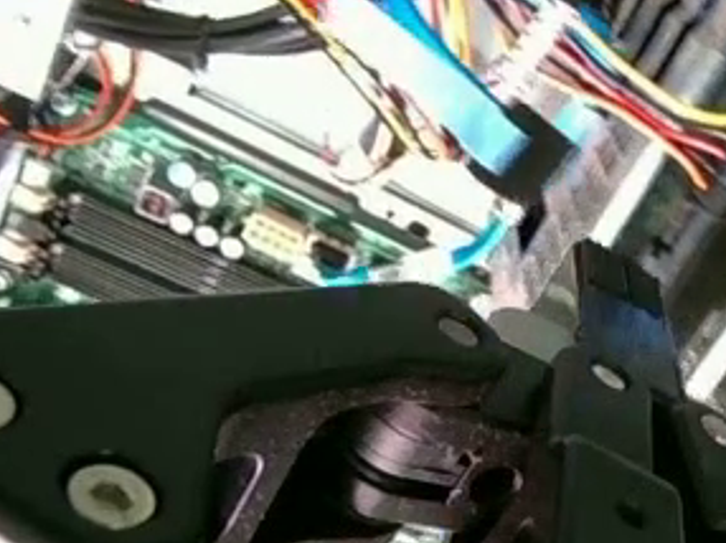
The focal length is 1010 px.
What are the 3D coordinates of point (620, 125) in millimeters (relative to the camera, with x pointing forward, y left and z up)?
(245, -63, 36)

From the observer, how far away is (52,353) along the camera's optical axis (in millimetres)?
85

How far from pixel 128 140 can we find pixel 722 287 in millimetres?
218

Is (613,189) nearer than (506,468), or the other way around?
(506,468)

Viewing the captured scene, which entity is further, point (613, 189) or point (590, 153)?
point (590, 153)

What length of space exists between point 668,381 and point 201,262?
0.256m

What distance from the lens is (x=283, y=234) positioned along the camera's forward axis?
0.359m

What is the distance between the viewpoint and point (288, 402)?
3.71 inches

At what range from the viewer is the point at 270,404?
9.3cm

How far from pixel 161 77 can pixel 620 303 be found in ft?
0.802

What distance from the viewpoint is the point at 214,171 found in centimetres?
36.4

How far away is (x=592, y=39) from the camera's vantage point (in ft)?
0.638

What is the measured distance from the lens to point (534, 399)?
0.387ft

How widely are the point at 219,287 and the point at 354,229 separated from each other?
0.171 feet

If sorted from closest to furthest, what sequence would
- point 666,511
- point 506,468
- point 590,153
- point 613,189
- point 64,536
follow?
point 64,536, point 666,511, point 506,468, point 613,189, point 590,153

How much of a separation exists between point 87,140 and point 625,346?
0.243 m

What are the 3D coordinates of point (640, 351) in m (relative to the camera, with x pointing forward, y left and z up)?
(0.136, -0.039, -0.011)

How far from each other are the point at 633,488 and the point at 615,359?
0.131 ft

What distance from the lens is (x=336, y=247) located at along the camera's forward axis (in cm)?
36.7

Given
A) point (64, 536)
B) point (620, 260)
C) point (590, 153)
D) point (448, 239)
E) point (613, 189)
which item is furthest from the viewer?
point (448, 239)

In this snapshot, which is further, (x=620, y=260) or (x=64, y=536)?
(x=620, y=260)

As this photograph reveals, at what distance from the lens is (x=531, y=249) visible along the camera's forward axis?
0.914ft

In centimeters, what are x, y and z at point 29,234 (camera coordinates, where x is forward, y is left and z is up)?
(35.9, 10.9, 1.1)
